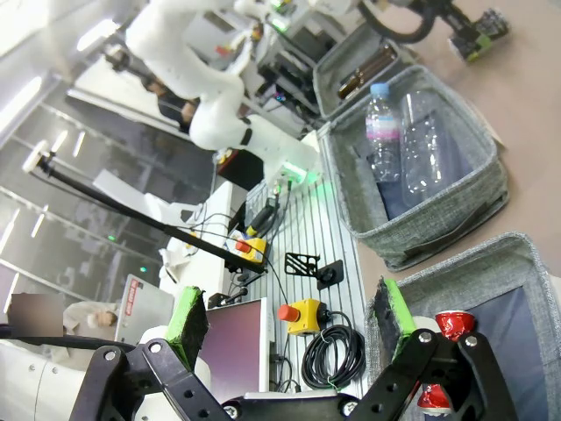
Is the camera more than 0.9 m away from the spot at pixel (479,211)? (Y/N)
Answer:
N
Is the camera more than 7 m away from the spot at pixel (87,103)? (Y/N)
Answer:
N
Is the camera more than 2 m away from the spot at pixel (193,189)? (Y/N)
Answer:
Y
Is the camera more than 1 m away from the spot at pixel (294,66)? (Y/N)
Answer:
Y
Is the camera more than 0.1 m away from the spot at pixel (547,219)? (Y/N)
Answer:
Y
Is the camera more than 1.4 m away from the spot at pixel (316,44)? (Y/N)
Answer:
Y
